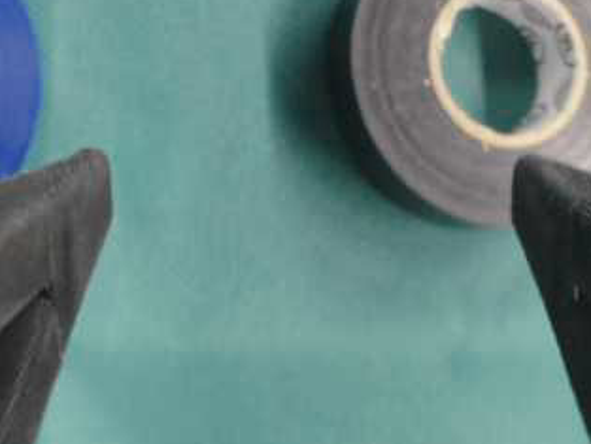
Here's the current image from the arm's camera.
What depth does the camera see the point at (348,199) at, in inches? ~10.2 inches
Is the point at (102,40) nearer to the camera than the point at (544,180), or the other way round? The point at (544,180)
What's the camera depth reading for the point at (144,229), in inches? ~9.7 inches
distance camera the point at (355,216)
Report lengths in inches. ~10.2 inches
